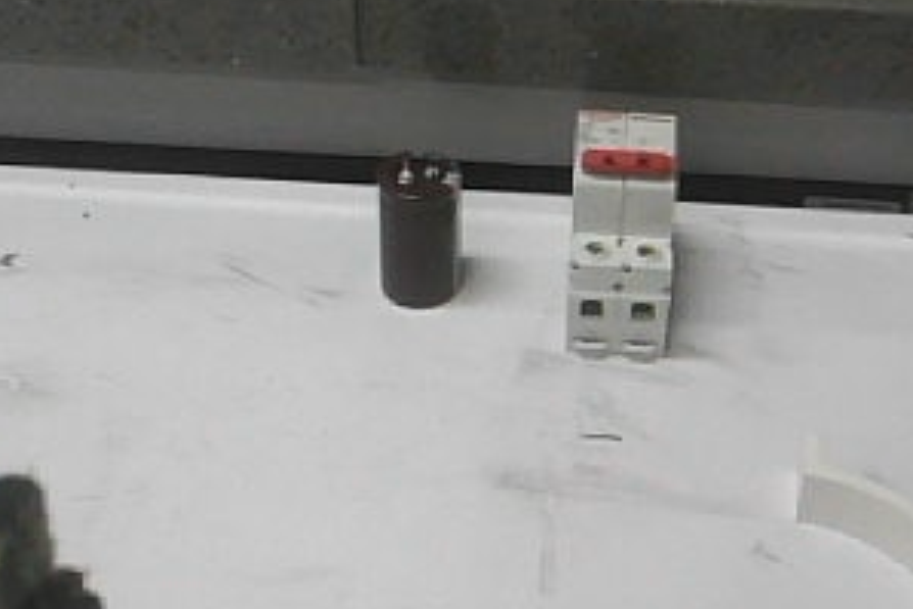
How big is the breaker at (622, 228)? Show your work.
True size: about 8.4 cm
Edges: (617, 352), (628, 114)
Size in the image = sqrt((628 - 617)^2 + (352 - 114)^2) = 238 px
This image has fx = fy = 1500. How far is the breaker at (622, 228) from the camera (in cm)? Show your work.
Depth = focal length * true size / size in the image = 1500 * 8.4 / 238 = 52.9 cm
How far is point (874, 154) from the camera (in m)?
0.604
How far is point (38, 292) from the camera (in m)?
0.557
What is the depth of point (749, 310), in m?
0.558
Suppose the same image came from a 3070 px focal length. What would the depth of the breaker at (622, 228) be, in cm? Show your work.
Depth = focal length * true size / size in the image = 3070 * 8.4 / 238 = 108.4 cm
